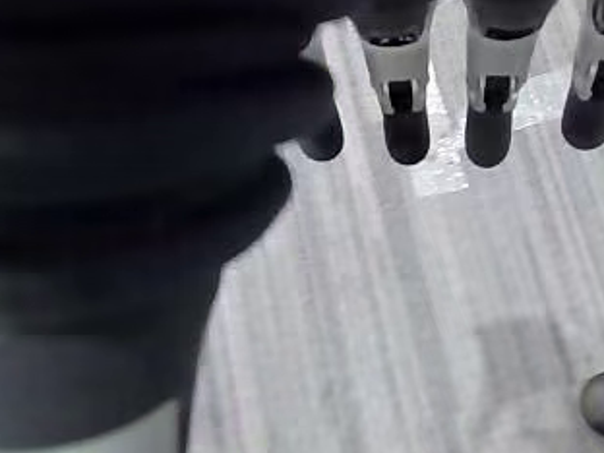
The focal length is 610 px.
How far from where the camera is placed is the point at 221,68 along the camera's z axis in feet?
0.21

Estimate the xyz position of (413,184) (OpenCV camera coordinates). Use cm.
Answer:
(11.6, -4.3, 62.4)

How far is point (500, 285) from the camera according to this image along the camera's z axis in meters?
0.58

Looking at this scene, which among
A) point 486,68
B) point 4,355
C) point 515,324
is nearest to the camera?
point 4,355

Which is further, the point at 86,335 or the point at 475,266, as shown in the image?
the point at 475,266

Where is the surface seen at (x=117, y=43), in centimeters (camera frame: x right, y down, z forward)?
(-1.6, -1.6, 5.6)

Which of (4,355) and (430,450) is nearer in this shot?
(4,355)

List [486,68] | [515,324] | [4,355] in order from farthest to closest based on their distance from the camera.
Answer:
[515,324]
[486,68]
[4,355]

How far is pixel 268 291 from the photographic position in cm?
65.7

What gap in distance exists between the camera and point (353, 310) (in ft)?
2.05

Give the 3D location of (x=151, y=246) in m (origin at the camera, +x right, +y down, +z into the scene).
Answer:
(-0.016, 0.002, 0.069)

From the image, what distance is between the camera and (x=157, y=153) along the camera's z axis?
0.211ft

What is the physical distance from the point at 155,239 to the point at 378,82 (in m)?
0.11

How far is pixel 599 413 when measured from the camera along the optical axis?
0.53m

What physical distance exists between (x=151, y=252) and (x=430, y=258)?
1.836 feet

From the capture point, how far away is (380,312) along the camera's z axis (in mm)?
617

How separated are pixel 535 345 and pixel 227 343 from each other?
1.044 feet

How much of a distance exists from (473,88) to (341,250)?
479mm

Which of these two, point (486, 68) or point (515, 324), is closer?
point (486, 68)

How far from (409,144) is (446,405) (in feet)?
1.46

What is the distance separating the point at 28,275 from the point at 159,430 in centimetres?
3.8

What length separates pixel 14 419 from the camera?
73mm

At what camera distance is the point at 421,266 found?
2.003 feet
